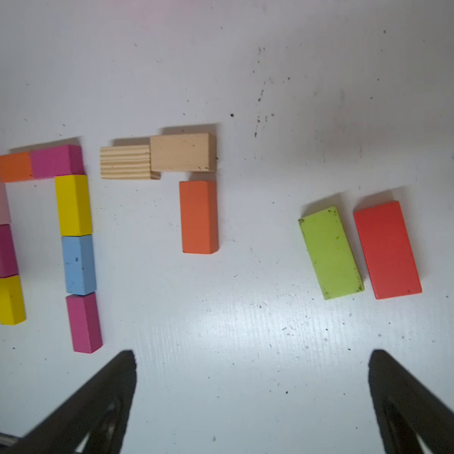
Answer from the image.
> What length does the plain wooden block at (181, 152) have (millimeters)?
Around 62 millimeters.
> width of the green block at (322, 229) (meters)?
Around 0.029 meters.
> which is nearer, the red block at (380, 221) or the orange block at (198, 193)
The red block.
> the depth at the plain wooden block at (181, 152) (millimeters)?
Around 222 millimeters.
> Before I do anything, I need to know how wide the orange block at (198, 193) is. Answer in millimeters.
Around 32 millimeters.
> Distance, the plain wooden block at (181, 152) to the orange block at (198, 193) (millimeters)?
Around 37 millimeters.
